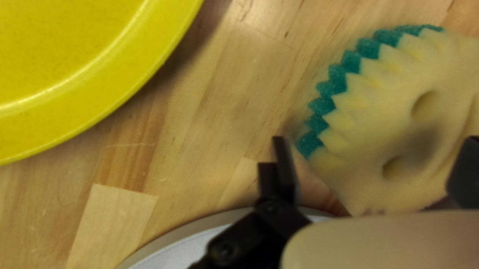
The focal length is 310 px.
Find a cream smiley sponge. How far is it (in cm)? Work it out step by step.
Position in the image: (427, 116)
Endpoints: (333, 190), (470, 37)
Apparent size = √((470 − 333)² + (190 − 37)²) = 205 px
Physical size ≈ 9.4 cm
Depth = focal length × physical size / apparent size = 310 × 9.4 / 205 = 14.2 cm
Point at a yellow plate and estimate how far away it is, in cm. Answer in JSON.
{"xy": [113, 76], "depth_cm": 12.3}
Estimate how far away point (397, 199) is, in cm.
17.3
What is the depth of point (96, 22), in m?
0.122
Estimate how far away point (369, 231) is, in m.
0.075
